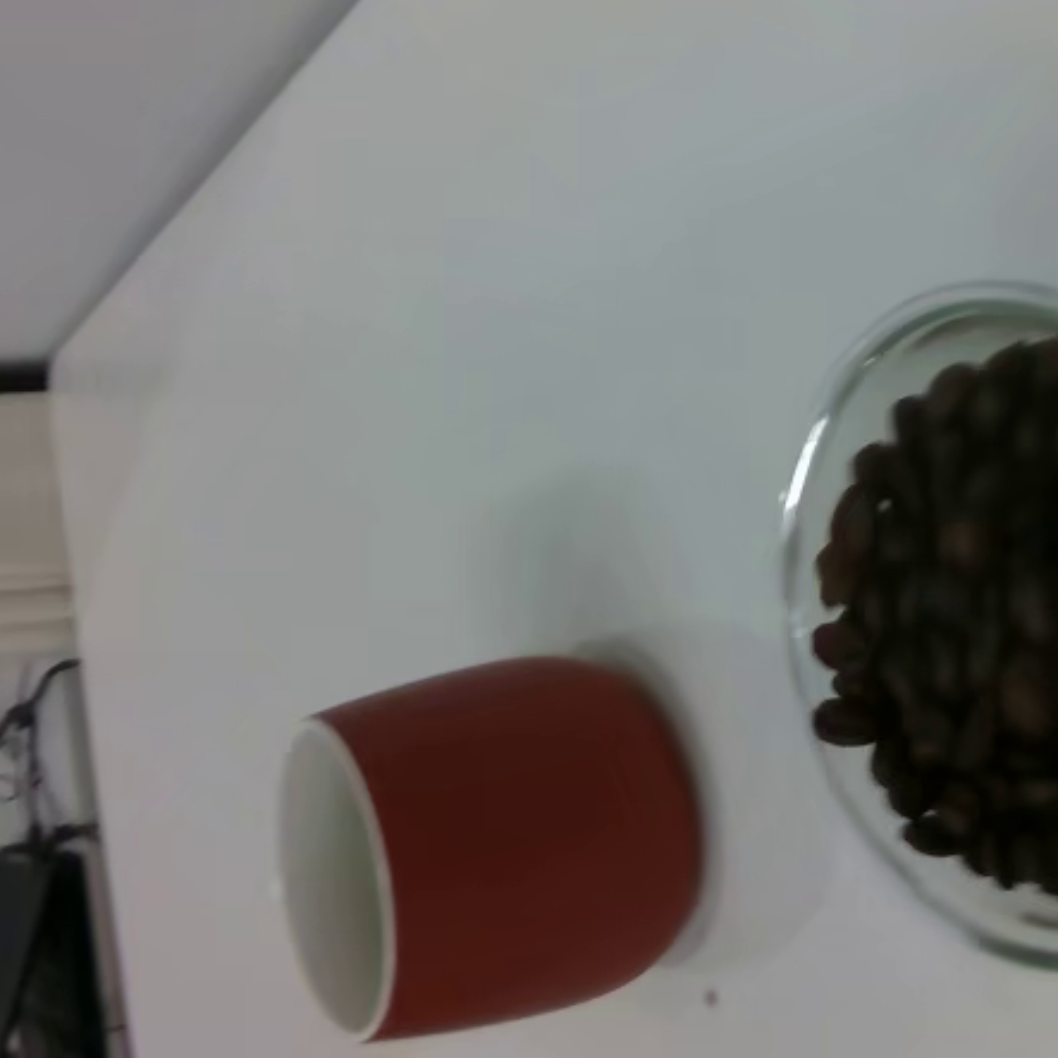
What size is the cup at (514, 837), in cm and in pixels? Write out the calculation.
True size: about 10.9 cm
Endpoints: (285, 895), (693, 793)
Size in the image = sqrt((693 - 285)^2 + (895 - 793)^2) = 421 px
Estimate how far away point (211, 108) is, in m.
0.574
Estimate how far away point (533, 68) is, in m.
0.409
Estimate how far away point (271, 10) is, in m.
0.504
